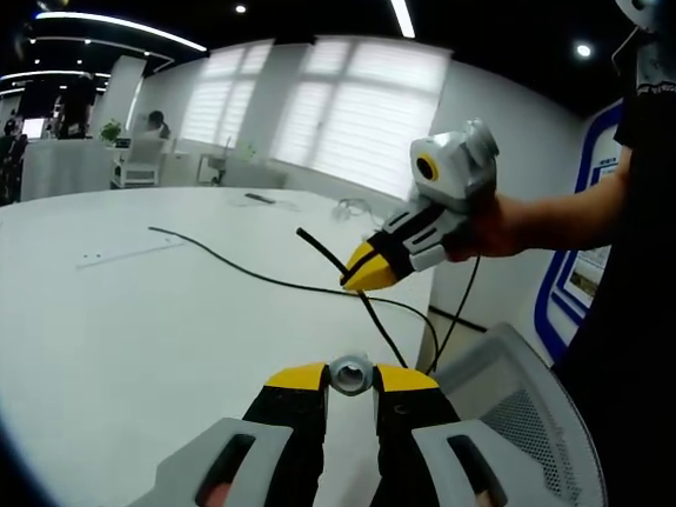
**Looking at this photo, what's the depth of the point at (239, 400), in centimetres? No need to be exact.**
About 23 centimetres

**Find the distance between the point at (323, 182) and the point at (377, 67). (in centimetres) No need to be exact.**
About 150 centimetres

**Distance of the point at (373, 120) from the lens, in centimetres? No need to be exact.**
About 234 centimetres

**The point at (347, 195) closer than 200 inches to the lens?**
Yes

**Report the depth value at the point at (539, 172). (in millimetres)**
About 1697 millimetres

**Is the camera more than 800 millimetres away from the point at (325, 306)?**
No

